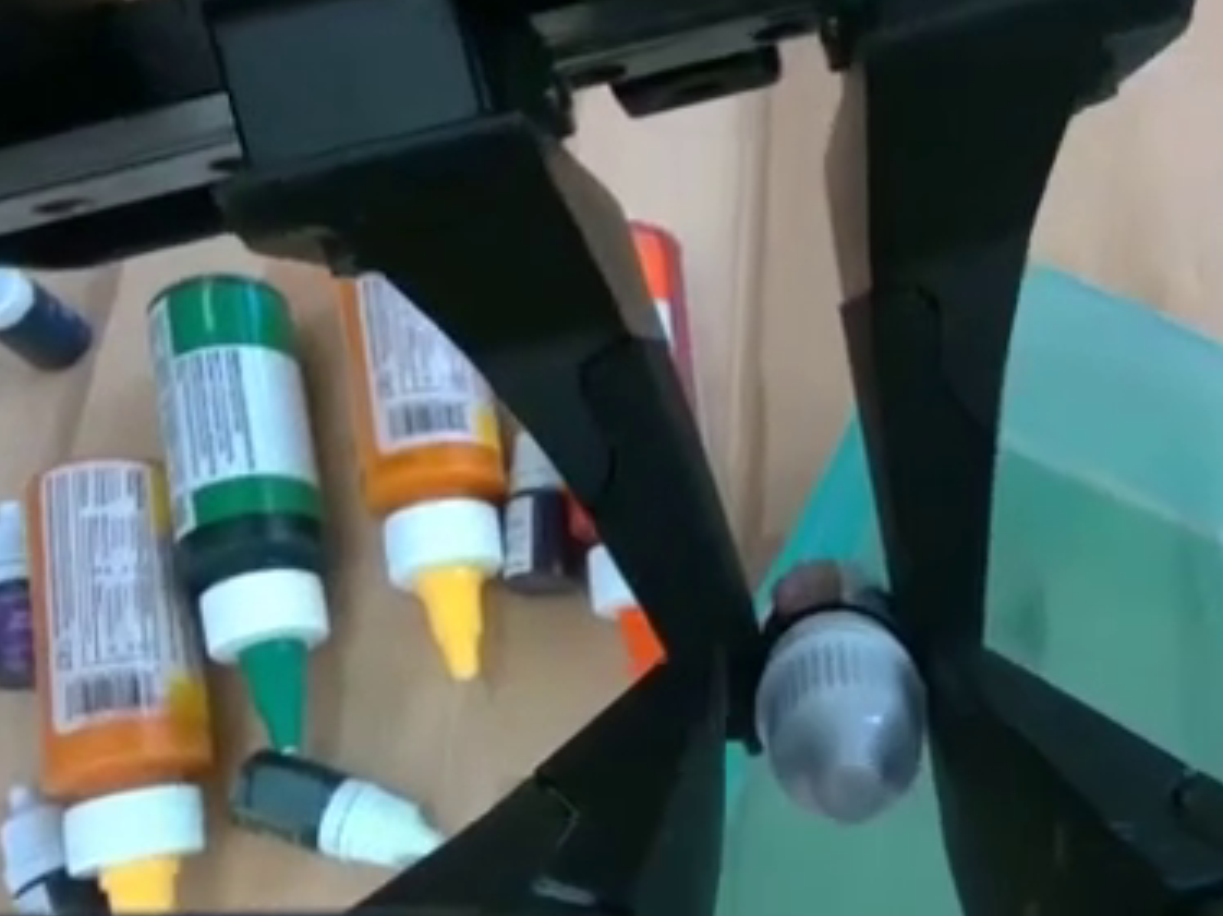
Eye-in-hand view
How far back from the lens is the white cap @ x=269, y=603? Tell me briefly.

The camera depth at the white cap @ x=269, y=603 is 248 mm.

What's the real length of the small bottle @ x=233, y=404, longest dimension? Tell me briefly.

End to end, the small bottle @ x=233, y=404 spans about 119 mm.

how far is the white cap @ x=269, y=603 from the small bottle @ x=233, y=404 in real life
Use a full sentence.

The small bottle @ x=233, y=404 and the white cap @ x=269, y=603 sit about 51 mm from each other.

